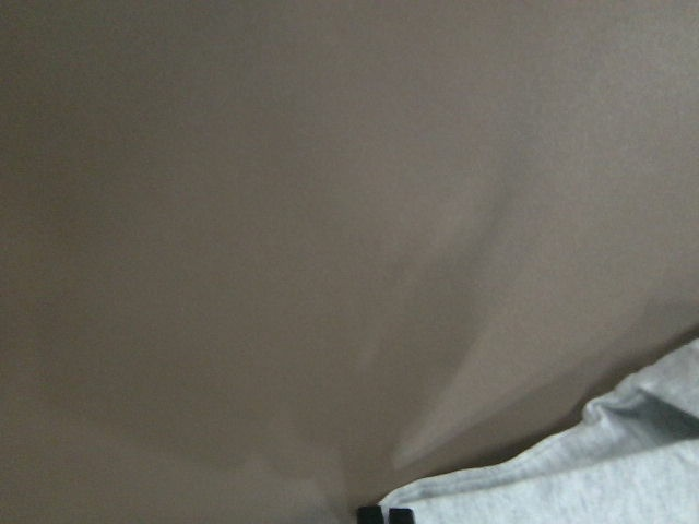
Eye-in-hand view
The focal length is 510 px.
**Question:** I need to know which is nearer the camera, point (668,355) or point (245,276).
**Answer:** Point (245,276).

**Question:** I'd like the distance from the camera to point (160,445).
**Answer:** 165 millimetres.

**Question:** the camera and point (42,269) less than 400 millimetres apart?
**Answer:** Yes.

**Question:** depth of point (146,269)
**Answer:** 156 millimetres.

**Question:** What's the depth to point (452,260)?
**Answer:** 169 millimetres.

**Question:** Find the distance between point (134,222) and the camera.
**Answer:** 157 millimetres.

